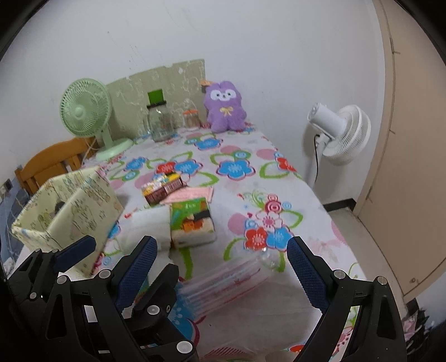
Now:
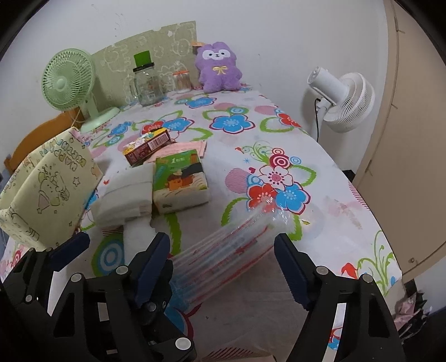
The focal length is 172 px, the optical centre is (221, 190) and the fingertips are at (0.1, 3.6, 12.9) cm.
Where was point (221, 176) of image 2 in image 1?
[225, 220]
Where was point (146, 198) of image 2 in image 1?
[166, 236]
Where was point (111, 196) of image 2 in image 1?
[135, 232]
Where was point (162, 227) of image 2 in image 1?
[177, 259]
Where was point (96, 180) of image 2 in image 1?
[117, 213]
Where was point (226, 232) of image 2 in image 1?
[227, 265]
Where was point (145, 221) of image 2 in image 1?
[165, 254]
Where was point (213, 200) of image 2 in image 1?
[218, 239]
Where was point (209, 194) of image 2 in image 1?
[215, 235]
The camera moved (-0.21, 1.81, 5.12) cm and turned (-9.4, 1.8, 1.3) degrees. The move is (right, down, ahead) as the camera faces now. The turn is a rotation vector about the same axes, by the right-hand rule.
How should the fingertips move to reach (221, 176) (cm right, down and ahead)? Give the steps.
Same point in image 1: (225, 220)
Lens distortion: small
With the camera's turn undone = (225, 220) rotated by (9.4, -1.8, -1.3) degrees = (220, 191)
Disparity in y = 191 − 176 = 15 px
Pixels from centre = 191 − 190 = 1 px
Depth = (focal length × move down − pixels from centre × move ahead) / disparity = (172 × 1.81 − 1 × 5.12) / 15 = (311.32 − 5.12) / 15 = 306.2 / 15 = 20.4 cm
Right of the camera = (x − centre x) × depth / focal length = (221 − 221) × 20.4 / 172 = 0.0 cm
Down from the camera = (y − centre y) × depth / focal length = (176 − 190) × 20.4 / 172 = -1.7 cm
Offset = (right, down, depth) − fingertips = (0.0, -1.7, 20.4) − (0.1, 3.6, 12.9) = (-0.1, -5.3, 7.5) cm
Between the fingers? no
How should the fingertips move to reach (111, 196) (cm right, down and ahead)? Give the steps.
Same point in image 1: (135, 232)
Lens distortion: too large to triangulate
Depth ≈ 15.3 cm
Right of the camera ≈ -11.5 cm
Down from the camera ≈ 0.6 cm
Offset = (right, down, depth) − fingertips = (-11.5, 0.6, 15.3) − (0.1, 3.6, 12.9) = (-11.6, -3.0, 2.4) cm
Between the fingers? no
